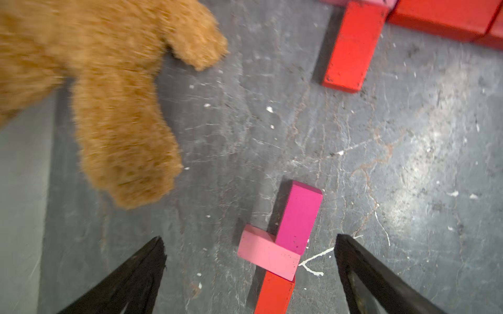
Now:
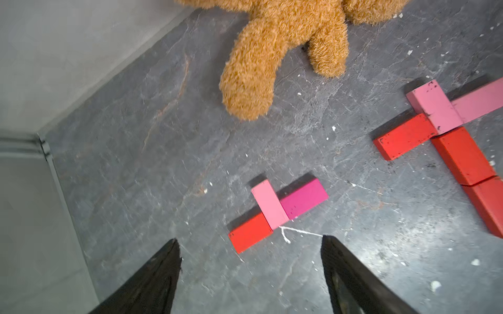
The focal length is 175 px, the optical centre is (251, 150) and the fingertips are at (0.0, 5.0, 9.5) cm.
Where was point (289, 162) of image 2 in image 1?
[254, 188]
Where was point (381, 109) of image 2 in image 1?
[302, 41]
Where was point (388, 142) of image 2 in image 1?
[338, 73]
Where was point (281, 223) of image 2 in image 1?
[295, 265]
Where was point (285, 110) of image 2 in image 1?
[207, 136]
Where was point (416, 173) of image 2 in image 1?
[401, 76]
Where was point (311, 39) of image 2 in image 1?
[164, 39]
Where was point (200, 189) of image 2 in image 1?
[194, 287]
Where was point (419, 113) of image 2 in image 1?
[347, 4]
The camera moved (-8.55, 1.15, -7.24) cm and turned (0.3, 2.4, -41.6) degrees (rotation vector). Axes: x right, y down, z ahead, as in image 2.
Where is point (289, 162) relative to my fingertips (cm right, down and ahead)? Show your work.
In image 1: (254, 188)
Lens distortion: small
Without the rotation = (254, 188) rotated by (-0.3, -2.4, 41.6) degrees = (221, 179)
Parallax in x = 221 - 289 = -68 px
Pixels from centre = 221 - 251 = -30 px
Depth = (focal length * move right - pixels from centre * move ahead) / parallax = (175 * (-8.55) - (-30) * (-7.24)) / (-68) = (-1496.25 - 217.2) / (-68) = -1713.45 / (-68) = 25.2 cm
Right of the camera = (x - centre x) * depth / focal length = (289 - 251) * 25.2 / 175 = 5.5 cm
Down from the camera = (y - centre y) * depth / focal length = (162 - 150) * 25.2 / 175 = 1.7 cm
Offset = (right, down, depth) - fingertips = (5.5, 1.7, 25.2) - (0.0, 5.0, 9.5) = (5.5, -3.3, 15.7) cm
Would the fingertips close on that exact spot? no
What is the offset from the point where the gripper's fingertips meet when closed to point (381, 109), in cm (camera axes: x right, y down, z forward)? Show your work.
In image 1: (302, 41)
Lens distortion: small, but non-square pixels can throw off triangulation
Estimated depth ~ 23.7 cm
Right of the camera ~ 17.7 cm
Down from the camera ~ -5.2 cm
Offset = (right, down, depth) - fingertips = (17.7, -5.2, 23.7) - (0.0, 5.0, 9.5) = (17.7, -10.2, 14.2) cm
Would the fingertips close on that exact spot? no
